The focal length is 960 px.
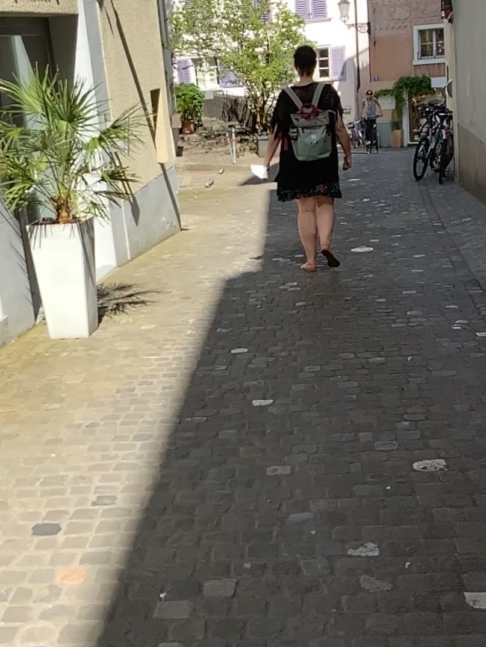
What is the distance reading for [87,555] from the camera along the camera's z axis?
3.00 meters

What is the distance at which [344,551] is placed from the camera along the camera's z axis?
116 inches

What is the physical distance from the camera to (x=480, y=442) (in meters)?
3.71

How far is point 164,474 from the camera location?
360 centimetres

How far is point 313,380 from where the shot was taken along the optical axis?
183 inches

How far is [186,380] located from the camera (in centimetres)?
475

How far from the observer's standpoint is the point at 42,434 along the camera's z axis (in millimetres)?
4095
